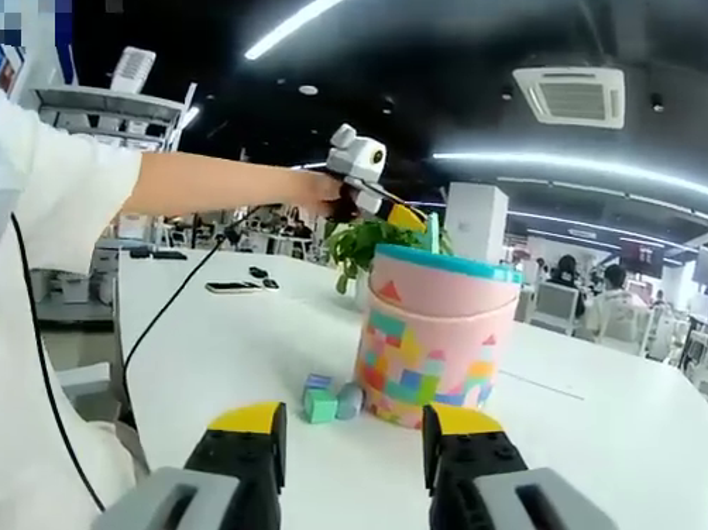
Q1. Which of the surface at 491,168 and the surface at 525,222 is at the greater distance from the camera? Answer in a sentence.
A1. The surface at 525,222 is further away.

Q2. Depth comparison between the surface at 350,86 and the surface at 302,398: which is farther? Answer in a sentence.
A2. The farther one is the surface at 350,86.

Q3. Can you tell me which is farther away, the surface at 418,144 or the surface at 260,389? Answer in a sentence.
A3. The surface at 418,144 lies farther out.

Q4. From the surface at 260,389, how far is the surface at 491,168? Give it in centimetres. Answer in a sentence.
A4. It comes to 522 centimetres.

